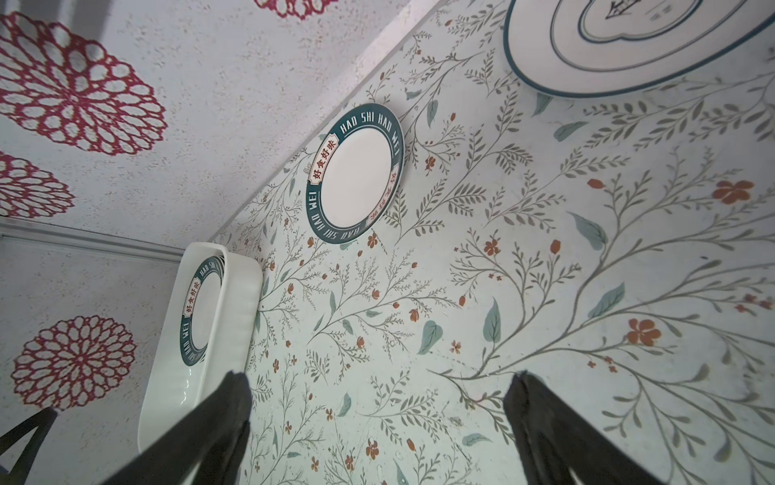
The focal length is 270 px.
**Question:** How distant is the ringed plate located at column 629, row 42 from the gripper fingertips?
**Answer:** 279 mm

